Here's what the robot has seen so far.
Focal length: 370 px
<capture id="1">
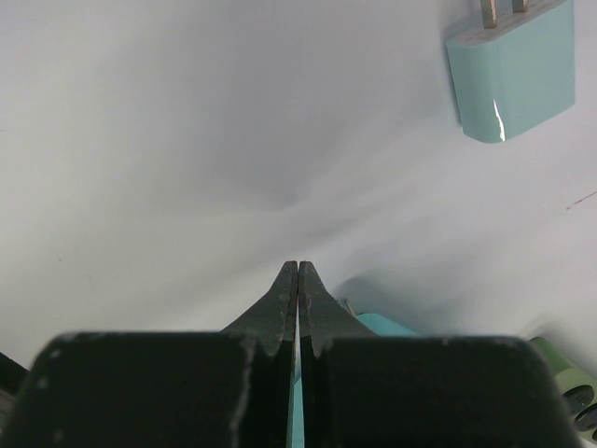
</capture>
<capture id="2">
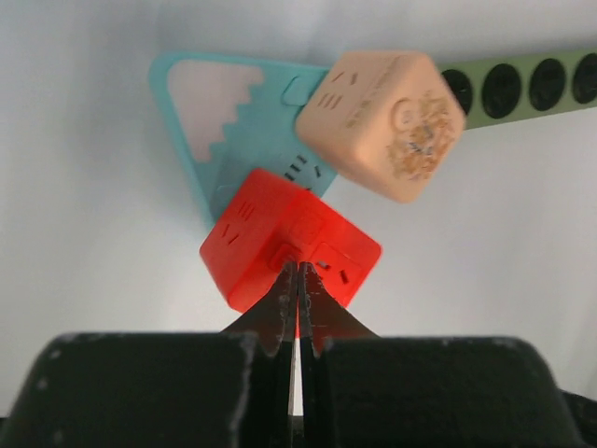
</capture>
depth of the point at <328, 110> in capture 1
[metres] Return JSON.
{"value_m": 0.150}
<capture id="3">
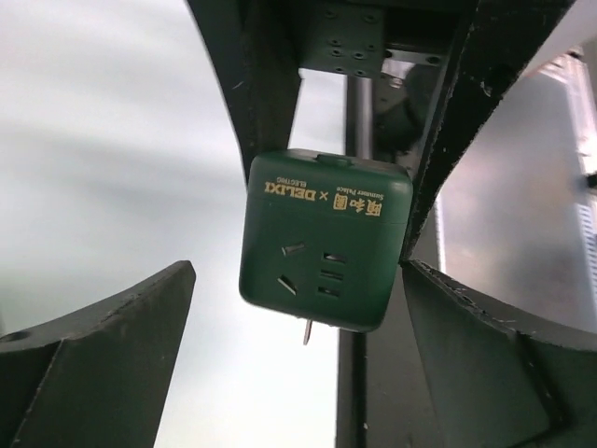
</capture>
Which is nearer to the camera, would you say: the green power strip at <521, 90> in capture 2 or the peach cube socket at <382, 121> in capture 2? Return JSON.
{"value": "peach cube socket"}
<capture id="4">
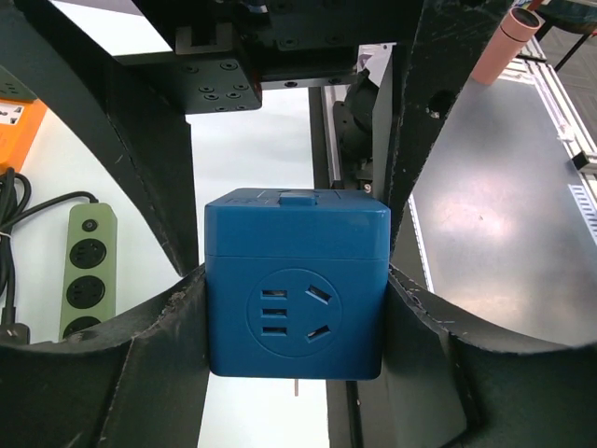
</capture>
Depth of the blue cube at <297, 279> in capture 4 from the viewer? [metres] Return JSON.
{"value_m": 0.128}
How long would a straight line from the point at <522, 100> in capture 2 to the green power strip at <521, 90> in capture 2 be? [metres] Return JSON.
{"value_m": 0.008}
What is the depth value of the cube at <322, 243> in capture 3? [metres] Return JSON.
{"value_m": 0.127}
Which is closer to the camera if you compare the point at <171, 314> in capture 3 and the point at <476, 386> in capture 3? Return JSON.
{"value": "point at <476, 386> in capture 3"}
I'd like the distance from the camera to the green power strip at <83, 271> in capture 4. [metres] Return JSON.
{"value_m": 0.398}
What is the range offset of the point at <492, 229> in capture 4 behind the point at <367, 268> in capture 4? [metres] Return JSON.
{"value_m": 0.461}
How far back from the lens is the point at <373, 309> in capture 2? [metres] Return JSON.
{"value_m": 0.303}
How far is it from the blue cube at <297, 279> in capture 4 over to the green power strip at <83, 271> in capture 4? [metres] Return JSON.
{"value_m": 0.361}
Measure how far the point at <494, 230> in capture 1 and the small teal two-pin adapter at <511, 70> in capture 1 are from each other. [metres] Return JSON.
{"value_m": 0.099}
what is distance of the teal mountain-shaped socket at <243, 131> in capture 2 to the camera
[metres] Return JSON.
{"value_m": 0.186}
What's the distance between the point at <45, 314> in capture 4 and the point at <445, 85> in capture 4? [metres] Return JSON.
{"value_m": 0.452}
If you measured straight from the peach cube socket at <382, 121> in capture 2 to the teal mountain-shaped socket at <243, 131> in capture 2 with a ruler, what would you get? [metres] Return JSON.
{"value_m": 0.073}
